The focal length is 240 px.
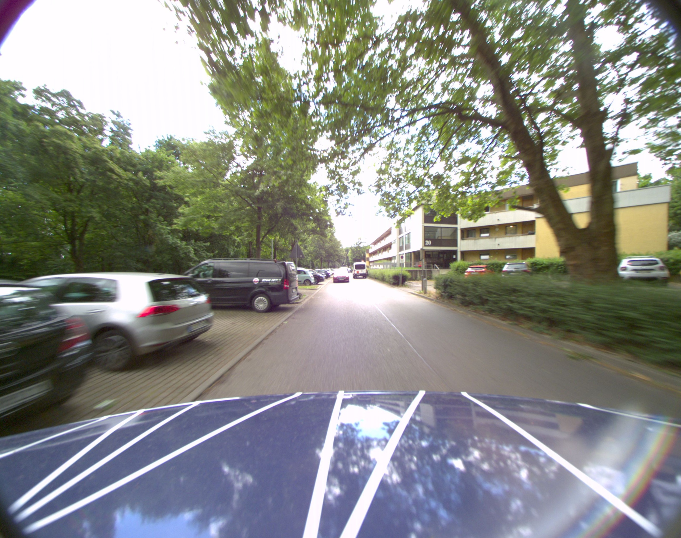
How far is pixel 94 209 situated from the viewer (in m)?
14.0

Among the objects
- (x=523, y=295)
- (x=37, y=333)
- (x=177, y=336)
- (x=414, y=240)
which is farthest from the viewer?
(x=414, y=240)

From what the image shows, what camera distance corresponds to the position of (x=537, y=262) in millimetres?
19982

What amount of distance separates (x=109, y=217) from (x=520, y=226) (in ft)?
122

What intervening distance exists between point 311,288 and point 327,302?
7.01 meters

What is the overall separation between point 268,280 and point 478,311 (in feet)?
22.4

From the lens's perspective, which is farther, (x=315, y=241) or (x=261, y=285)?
(x=315, y=241)

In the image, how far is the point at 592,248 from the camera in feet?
19.0

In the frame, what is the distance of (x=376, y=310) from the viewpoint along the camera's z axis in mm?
9468

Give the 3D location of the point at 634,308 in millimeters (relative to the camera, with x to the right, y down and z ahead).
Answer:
(4258, 538, 3480)

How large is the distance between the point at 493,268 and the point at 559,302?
20777 millimetres

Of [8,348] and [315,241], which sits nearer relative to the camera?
[8,348]

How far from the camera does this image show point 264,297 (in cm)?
861

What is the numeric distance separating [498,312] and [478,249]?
2472 centimetres

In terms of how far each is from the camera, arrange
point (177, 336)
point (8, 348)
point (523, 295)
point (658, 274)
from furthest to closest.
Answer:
1. point (658, 274)
2. point (523, 295)
3. point (177, 336)
4. point (8, 348)

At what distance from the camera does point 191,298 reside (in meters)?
4.53

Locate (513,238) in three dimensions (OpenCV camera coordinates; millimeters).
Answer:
(18173, -3523, 25289)

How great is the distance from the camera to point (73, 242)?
15.8 m

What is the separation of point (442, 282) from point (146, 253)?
1970cm

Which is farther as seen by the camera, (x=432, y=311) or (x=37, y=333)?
(x=432, y=311)

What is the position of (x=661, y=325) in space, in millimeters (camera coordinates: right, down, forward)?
(4013, 673, 2999)

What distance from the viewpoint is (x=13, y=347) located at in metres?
2.07

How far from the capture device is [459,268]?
23245 mm
